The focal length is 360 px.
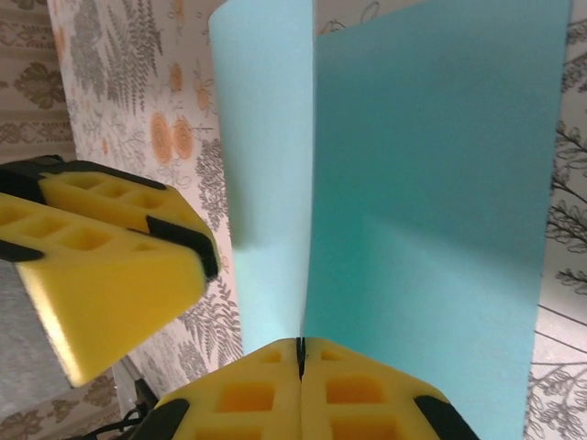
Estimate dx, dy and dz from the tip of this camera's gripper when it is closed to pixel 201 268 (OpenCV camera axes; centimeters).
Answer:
(-2.8, -2.2, 0.6)

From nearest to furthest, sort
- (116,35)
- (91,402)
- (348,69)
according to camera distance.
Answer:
(348,69)
(116,35)
(91,402)

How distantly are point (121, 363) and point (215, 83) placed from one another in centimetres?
56.7

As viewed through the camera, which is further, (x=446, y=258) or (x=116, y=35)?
(x=116, y=35)

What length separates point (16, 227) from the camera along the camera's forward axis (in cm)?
9.0

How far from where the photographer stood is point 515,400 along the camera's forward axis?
10.7cm

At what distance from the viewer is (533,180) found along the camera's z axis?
3.65 inches

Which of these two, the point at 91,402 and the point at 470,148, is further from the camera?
the point at 91,402

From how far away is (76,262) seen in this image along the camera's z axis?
8.2 centimetres

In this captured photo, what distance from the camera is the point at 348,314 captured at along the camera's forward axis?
0.156 metres

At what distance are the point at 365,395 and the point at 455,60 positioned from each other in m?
0.092

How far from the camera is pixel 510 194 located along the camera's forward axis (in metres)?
0.098

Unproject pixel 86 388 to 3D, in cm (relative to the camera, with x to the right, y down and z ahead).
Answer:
(-40.0, 32.2, 67.6)

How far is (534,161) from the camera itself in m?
0.092

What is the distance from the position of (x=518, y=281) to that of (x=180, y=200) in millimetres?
108

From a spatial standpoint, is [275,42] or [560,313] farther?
[275,42]

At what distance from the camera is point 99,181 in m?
0.124

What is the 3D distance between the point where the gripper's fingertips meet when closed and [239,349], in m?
0.165

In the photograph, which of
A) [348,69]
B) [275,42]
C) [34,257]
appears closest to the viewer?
[34,257]

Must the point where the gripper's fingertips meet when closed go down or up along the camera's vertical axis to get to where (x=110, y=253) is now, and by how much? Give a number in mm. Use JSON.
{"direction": "up", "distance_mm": 27}

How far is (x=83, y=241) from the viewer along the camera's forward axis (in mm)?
95

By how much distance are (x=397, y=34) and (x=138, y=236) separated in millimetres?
100

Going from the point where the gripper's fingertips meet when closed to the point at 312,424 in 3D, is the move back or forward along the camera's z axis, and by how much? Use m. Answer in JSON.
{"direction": "back", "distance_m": 0.038}

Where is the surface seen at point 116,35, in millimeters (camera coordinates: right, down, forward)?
(-156, -161, 309)

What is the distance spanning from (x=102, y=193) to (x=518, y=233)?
0.416 ft

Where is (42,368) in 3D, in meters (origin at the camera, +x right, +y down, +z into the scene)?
(-0.063, 0.037, 0.088)

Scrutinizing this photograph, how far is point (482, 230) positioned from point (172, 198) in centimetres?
10.0
